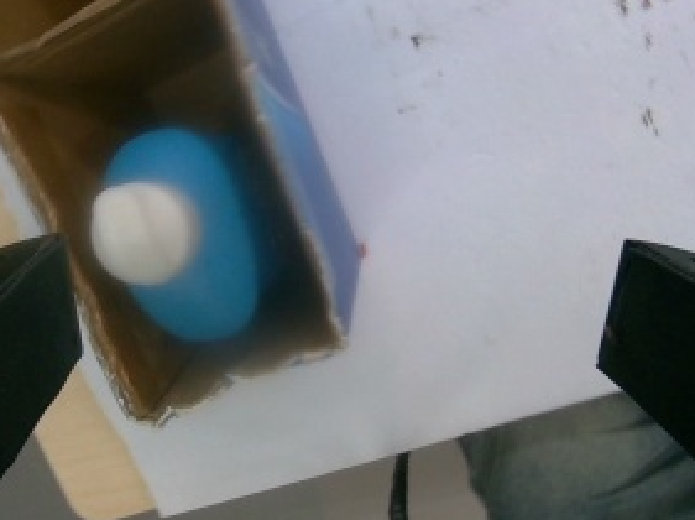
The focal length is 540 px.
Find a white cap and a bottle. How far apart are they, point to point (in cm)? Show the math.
White cap: pixel (144, 216), depth ≈ 16.5 cm
Bottle: pixel (181, 219), depth ≈ 17.1 cm
Offset in the image plane ≈ 1.0 cm
Depth offset = 17.1 − 16.5 = 0.6 cm
Straight-line distance = √(offset in the image plane² + depth offset²) = √(1.0² + 0.6²) = 1.2 cm
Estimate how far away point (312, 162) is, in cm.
28.1
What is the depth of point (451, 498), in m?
1.02
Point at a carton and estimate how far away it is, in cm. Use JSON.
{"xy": [112, 30], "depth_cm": 21.7}
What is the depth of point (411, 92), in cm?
33.5
